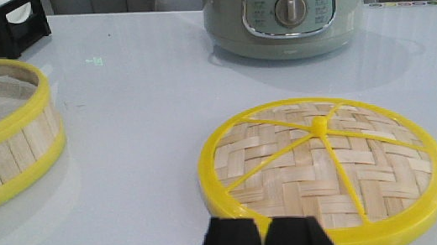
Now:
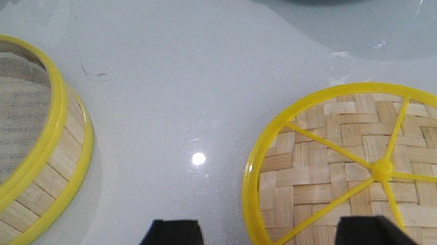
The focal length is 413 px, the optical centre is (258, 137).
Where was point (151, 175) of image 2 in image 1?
[116, 164]
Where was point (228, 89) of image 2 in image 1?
[192, 112]
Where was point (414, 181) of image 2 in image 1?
[347, 137]
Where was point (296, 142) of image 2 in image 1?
[248, 126]
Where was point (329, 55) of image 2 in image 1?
[279, 92]
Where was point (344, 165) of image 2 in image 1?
[288, 131]
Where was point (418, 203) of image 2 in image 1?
[350, 149]
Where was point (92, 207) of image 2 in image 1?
[55, 186]
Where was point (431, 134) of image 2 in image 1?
[360, 117]
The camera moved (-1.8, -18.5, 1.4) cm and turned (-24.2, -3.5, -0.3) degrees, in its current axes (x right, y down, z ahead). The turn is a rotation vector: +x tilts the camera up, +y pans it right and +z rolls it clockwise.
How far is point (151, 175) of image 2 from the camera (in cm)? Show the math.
Match in image 1: (116, 164)
Lens distortion: small
Without the rotation = (116, 164) rotated by (24.2, 3.5, 0.3) degrees = (136, -17)
Shift in y = -17 - 175 = -192 px
Pixels from centre = -17 - 137 = -154 px
Depth = (focal length * move down - pixels from centre * move ahead) / shift = (413 * (-18.5) - (-154) * 1.4) / (-192) = (-7640.5 - (-215.6)) / (-192) = -7424.9 / (-192) = 38.7 cm
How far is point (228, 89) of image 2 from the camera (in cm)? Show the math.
Match in image 1: (192, 112)
Lens distortion: small
Without the rotation = (192, 112) rotated by (24.2, 3.5, 0.3) degrees = (212, -79)
Shift in y = -79 - 89 = -168 px
Pixels from centre = -79 - 137 = -216 px
Depth = (focal length * move down - pixels from centre * move ahead) / shift = (413 * (-18.5) - (-216) * 1.4) / (-168) = (-7640.5 - (-302.4)) / (-168) = -7338.1 / (-168) = 43.7 cm
